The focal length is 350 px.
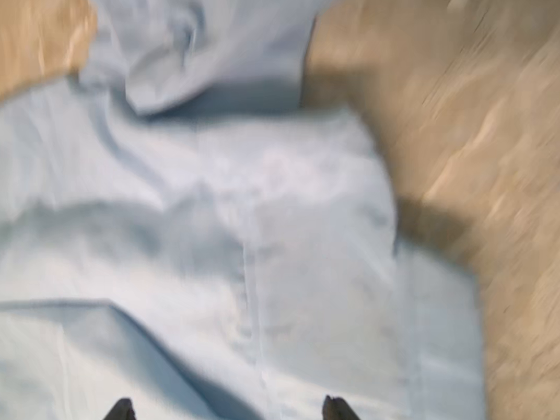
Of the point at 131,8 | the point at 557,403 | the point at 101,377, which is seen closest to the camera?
the point at 557,403

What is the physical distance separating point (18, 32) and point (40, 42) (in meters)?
0.030

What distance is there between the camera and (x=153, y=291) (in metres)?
0.258

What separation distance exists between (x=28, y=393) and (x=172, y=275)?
23.8 cm

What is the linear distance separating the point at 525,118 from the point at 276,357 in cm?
19.7

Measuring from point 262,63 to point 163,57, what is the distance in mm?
72

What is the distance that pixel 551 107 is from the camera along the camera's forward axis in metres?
0.212

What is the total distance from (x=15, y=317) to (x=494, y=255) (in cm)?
39.3

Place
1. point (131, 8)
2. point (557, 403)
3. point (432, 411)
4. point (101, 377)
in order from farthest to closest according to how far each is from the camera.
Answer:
point (101, 377), point (131, 8), point (557, 403), point (432, 411)

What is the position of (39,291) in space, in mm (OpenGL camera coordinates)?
(-222, -71, -293)

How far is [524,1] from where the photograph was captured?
20.9cm

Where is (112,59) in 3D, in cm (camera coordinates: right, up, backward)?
(-13.4, 11.2, -26.3)

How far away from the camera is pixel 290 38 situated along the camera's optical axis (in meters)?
0.237

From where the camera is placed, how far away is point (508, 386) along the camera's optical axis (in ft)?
0.761

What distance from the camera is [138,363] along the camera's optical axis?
267 millimetres

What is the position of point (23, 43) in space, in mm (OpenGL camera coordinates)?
(-237, 145, -294)

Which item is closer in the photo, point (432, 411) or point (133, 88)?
point (432, 411)

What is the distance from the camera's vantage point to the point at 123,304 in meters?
0.271

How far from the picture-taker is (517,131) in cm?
21.6

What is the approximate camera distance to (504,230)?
0.732ft

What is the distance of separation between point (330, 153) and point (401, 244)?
0.201 feet

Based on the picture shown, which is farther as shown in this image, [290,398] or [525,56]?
[290,398]

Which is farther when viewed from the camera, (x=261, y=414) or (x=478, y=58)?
(x=261, y=414)
